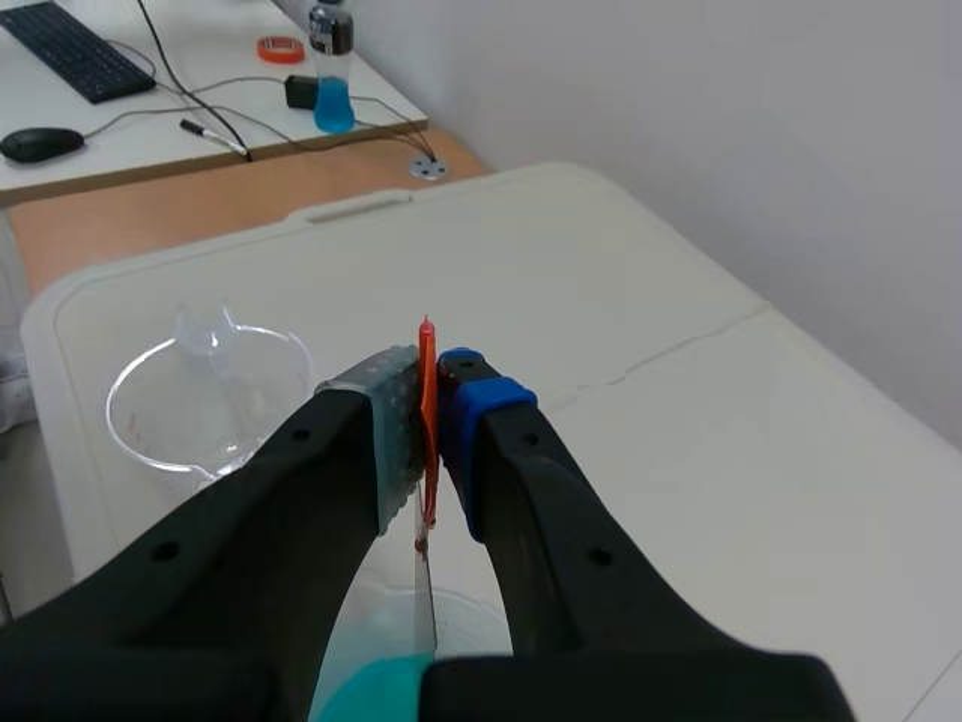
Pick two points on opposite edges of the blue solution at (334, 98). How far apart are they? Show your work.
Physical size ≈ 8.6 cm
Endpoints: (334, 77), (334, 131)
Size in the image = 131 - 77 = 54 px
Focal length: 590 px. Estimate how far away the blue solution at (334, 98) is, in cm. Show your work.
Distance = focal length × physical size / size in the image = 590 × 8.6 / 54 = 94.0 cm
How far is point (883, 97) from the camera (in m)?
0.511
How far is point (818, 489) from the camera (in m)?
0.408
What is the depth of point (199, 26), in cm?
121.6
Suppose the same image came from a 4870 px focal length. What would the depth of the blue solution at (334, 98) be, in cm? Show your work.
Distance = focal length × physical size / size in the image = 4870 × 8.6 / 54 = 775.6 cm
